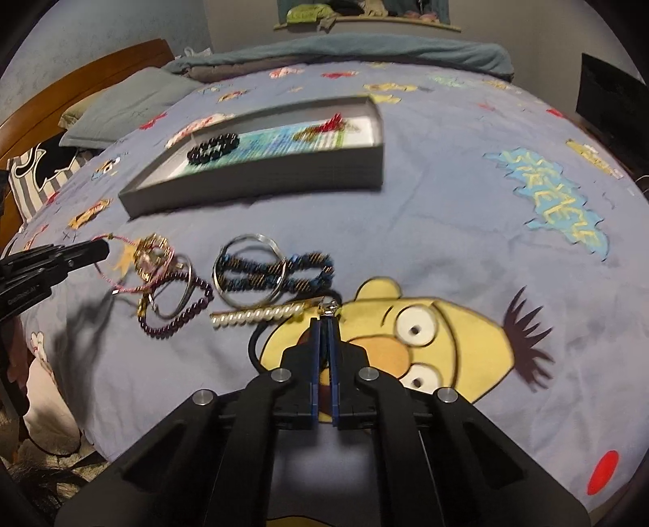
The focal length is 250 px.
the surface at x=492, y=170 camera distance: 19.1 centimeters
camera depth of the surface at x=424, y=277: 13.0 centimeters
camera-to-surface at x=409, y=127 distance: 26.5 centimeters
